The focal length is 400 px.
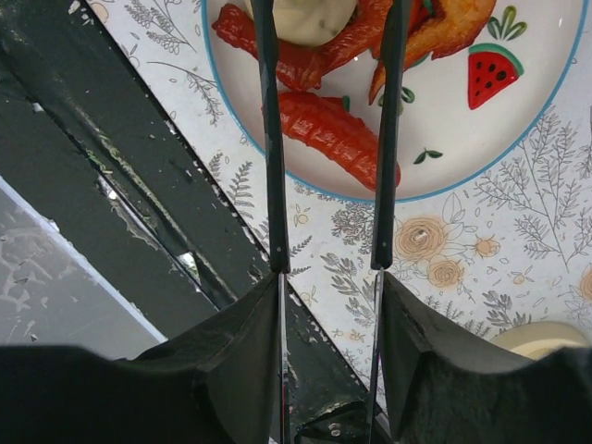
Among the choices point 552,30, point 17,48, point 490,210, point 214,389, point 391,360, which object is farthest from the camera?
point 490,210

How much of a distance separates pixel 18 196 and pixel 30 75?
0.284ft

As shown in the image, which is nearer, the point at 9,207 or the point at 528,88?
the point at 528,88

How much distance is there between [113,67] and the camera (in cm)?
24.9

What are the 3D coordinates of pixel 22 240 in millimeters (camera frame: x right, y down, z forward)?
(-199, 14, 310)

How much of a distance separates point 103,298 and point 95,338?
4.8cm

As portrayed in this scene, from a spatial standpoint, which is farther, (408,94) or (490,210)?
(490,210)

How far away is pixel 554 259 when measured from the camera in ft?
1.001

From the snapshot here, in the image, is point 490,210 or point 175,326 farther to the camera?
point 175,326

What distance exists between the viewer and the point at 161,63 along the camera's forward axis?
9.71 inches

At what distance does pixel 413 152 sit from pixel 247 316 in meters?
0.196

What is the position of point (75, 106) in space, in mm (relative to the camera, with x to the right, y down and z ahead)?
(-137, -72, 262)

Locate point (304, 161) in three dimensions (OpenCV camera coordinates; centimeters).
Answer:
(0.6, -3.8, 25.4)

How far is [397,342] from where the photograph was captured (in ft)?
0.307

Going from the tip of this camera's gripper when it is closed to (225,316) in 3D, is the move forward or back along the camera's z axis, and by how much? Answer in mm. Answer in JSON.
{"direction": "back", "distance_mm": 52}

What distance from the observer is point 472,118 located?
0.245 meters

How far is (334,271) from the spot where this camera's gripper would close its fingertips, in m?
0.172

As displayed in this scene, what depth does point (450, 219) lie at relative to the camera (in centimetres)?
29.1

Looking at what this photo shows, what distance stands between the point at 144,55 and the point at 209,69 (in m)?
0.038

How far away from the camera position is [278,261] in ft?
0.463

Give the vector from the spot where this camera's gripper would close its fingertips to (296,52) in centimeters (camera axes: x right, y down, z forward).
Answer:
(-1.2, -10.9, 6.2)

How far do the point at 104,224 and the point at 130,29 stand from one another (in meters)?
0.135

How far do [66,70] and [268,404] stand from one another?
0.781 ft

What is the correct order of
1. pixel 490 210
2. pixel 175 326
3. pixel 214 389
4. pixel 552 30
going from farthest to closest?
pixel 175 326
pixel 490 210
pixel 552 30
pixel 214 389

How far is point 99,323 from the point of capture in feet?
1.144

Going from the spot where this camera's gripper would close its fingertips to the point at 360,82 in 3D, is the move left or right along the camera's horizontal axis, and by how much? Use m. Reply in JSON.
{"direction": "right", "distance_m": 0.026}

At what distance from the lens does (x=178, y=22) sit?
235 mm
